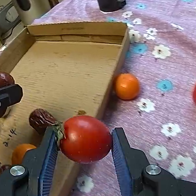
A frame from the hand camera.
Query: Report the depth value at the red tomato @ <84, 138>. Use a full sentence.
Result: The red tomato @ <84, 138> lies at roughly 0.112 m from the camera.
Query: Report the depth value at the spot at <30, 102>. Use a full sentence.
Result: The spot at <30, 102> lies at roughly 0.273 m from the camera.
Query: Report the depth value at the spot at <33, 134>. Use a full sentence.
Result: The spot at <33, 134> lies at roughly 0.239 m from the camera.
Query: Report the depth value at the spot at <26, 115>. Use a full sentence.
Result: The spot at <26, 115> lies at roughly 0.259 m from the camera.
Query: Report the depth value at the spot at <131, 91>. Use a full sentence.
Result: The spot at <131, 91> lies at roughly 0.232 m from the camera.
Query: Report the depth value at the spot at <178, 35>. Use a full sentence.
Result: The spot at <178, 35> lies at roughly 0.280 m from the camera.
